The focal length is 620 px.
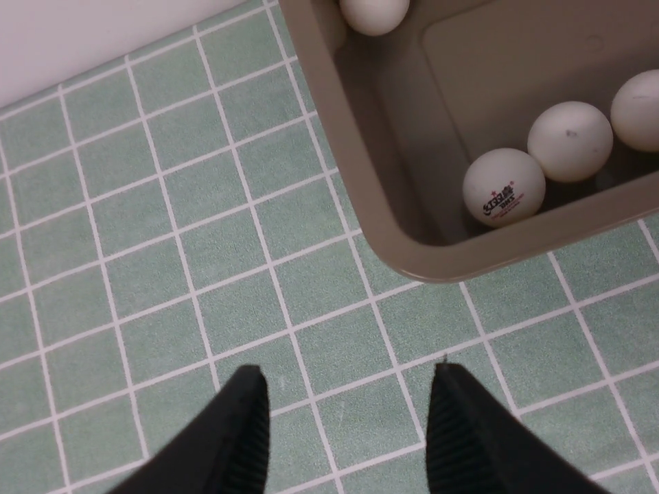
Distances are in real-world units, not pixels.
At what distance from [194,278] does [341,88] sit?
0.149 metres

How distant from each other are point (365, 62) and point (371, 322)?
15.3 centimetres

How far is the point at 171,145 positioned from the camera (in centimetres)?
38.1

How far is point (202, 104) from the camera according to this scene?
38.5 centimetres

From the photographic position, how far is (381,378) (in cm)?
32.3

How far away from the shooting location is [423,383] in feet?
1.047

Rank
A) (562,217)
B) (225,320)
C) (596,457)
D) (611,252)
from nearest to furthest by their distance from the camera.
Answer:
1. (562,217)
2. (596,457)
3. (611,252)
4. (225,320)

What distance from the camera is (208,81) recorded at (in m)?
0.388

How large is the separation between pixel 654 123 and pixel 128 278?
0.292 meters

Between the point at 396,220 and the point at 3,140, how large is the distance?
287 mm

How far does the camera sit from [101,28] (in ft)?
1.247

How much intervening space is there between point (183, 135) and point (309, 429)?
7.52 inches

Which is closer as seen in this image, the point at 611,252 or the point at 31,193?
the point at 611,252

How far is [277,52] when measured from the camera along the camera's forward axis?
1.262ft

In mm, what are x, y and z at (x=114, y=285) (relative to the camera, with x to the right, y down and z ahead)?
(-126, 23, 364)

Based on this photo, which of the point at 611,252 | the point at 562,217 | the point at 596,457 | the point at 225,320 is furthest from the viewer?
the point at 225,320

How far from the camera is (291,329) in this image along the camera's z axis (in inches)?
13.33

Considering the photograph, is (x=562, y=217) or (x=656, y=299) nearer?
(x=562, y=217)

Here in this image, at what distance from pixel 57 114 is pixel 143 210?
93 millimetres

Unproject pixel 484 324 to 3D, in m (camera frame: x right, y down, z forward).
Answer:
(0.081, 0.040, 0.321)

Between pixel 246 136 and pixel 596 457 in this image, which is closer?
pixel 596 457

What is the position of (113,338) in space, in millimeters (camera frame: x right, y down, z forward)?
(-123, 52, 355)

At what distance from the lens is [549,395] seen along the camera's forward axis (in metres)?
0.307
